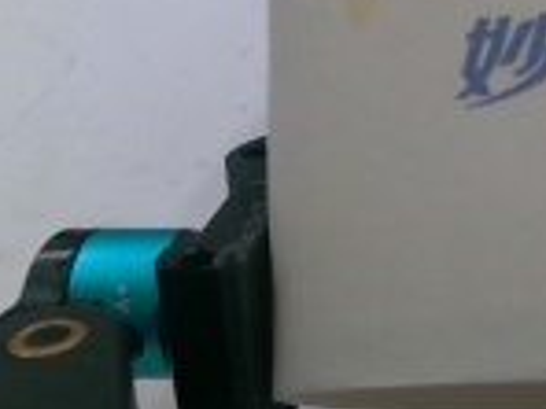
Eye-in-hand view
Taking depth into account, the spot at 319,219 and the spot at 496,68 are two centimetres apart.
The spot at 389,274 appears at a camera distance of seven centimetres.
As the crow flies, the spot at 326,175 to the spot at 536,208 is two centimetres.
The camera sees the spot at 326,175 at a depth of seven centimetres.
